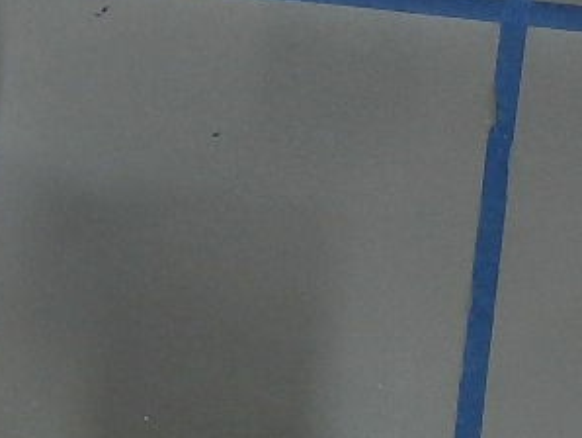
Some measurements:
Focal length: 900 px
Query: please estimate depth for the spot at pixel (454, 380)
A) 21.7 cm
B) 34.7 cm
Result: B)
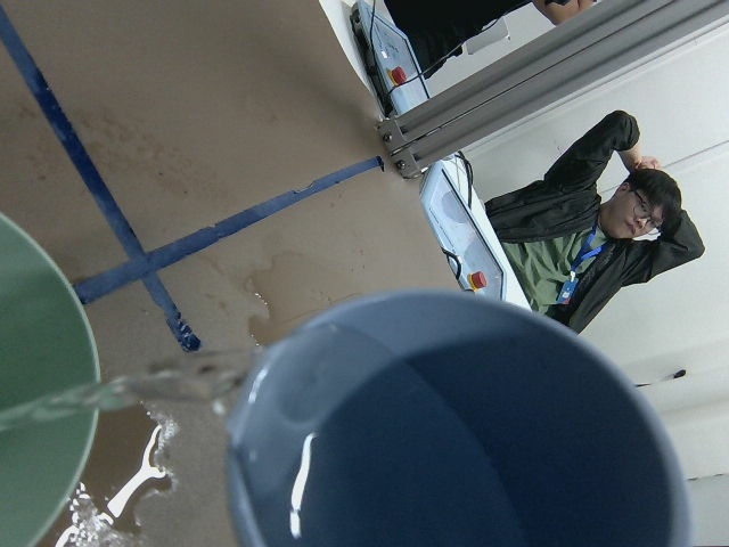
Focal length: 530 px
Query: please estimate depth for the person near (591, 227)
A) 173.9 cm
B) 335.7 cm
C) 46.7 cm
D) 90.1 cm
Result: A)
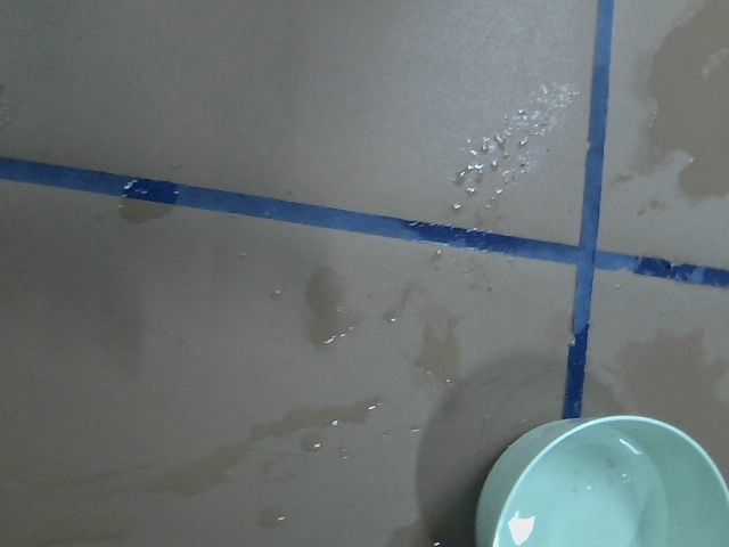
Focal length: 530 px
Query: please estimate depth for the blue tape near (342, 213)
A) 43.9 cm
B) 25.9 cm
C) 15.3 cm
D) 74.4 cm
Result: B)
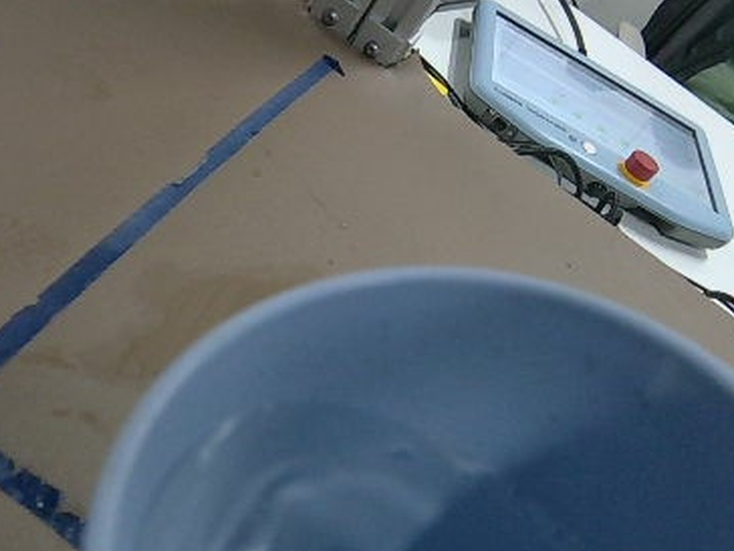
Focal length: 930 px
Query: please estimate depth for the spot at pixel (109, 513)
A) 27.5 cm
B) 10.8 cm
C) 17.2 cm
Result: C)
